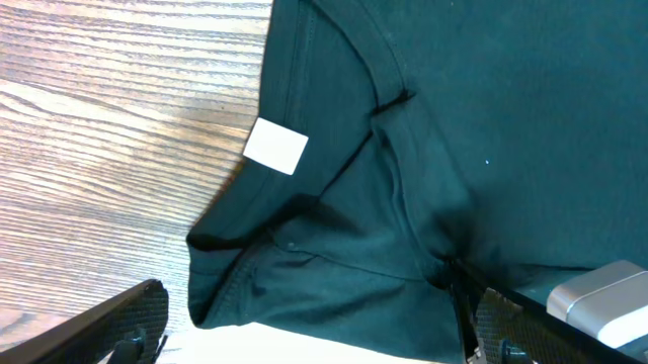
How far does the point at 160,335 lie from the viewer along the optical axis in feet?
0.302

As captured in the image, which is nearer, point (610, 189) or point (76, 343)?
point (76, 343)

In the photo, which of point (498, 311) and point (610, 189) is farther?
point (610, 189)

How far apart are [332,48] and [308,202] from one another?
0.338 ft

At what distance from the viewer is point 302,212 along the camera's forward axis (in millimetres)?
232

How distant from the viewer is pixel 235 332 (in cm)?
25.8

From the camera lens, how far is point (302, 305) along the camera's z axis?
0.250 meters

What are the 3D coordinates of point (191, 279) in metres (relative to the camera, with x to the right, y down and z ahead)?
(-0.096, 0.069, 0.234)

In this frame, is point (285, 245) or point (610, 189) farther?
point (610, 189)

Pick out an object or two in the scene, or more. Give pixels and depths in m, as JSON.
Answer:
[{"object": "white label", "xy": [275, 147], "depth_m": 0.216}, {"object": "ribbed collar", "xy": [390, 76], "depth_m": 0.213}]

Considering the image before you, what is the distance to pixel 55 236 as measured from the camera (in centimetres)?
22.2

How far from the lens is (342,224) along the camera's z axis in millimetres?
234

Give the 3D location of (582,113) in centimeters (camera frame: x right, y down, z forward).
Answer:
(18.3, -4.9, 23.1)

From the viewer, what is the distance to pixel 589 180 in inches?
9.73

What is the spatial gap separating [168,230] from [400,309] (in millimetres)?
184

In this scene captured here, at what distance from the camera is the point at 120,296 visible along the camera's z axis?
78 mm

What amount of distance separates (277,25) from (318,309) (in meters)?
0.202
